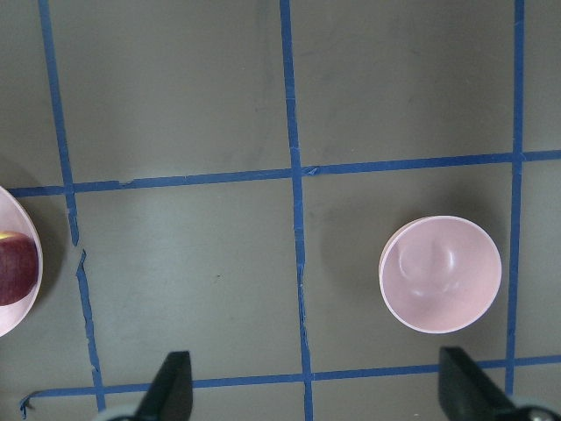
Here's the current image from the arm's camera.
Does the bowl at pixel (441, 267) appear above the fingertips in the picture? Yes.
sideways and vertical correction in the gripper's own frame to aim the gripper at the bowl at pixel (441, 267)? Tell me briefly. You'd move 15.8 centimeters to the right and 3.2 centimeters down.
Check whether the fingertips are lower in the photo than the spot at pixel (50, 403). No.
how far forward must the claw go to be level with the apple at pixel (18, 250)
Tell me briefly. 22.9 centimeters from the fingertips.
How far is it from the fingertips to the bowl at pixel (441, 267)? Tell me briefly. 32.4 centimeters.
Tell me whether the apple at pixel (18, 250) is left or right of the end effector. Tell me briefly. The answer is left.
